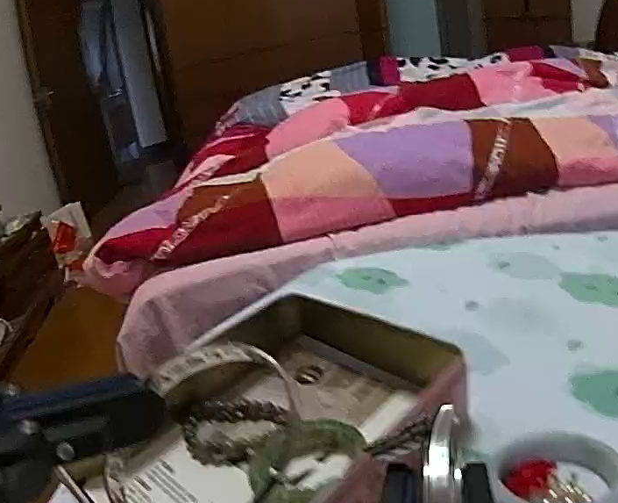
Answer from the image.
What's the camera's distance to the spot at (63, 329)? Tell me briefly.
The distance between the lens and the spot at (63, 329) is 202.7 centimetres.
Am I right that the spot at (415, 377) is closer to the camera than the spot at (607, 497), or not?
no
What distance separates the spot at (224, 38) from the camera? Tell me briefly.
In camera coordinates, the spot at (224, 38) has a depth of 317.5 centimetres.
